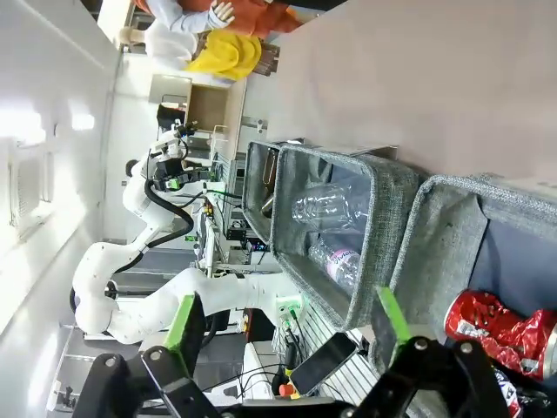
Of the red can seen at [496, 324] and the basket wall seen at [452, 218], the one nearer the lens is the red can.
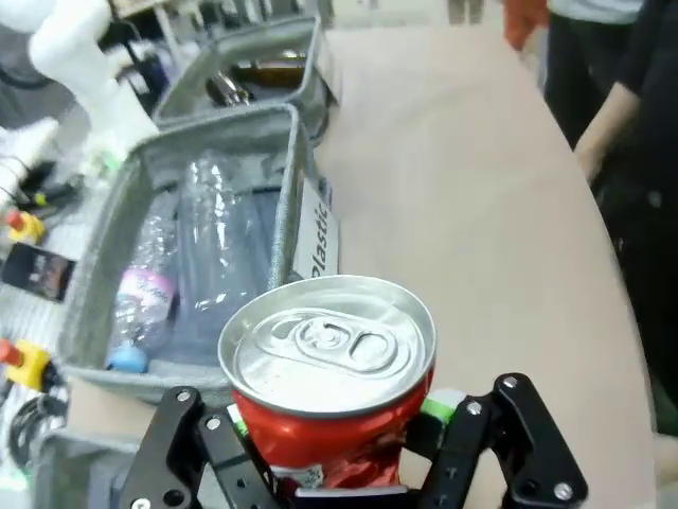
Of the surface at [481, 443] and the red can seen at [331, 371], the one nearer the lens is the surface at [481, 443].
